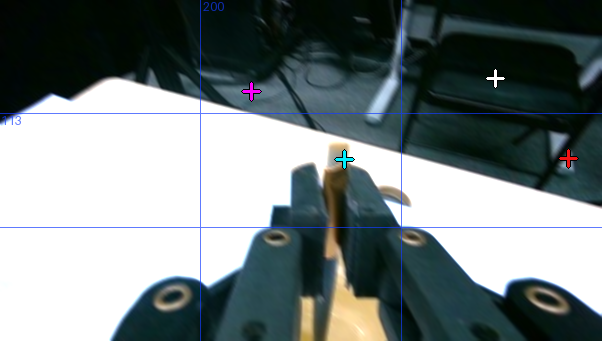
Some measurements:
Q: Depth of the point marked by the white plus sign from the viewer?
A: around 88.8 centimeters
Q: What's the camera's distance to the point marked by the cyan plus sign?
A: around 9.2 centimeters
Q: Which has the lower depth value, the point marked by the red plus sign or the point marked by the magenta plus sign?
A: the point marked by the red plus sign
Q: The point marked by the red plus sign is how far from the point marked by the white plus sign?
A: around 68.2 centimeters
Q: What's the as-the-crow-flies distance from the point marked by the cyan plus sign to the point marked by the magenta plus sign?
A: around 169.1 centimeters
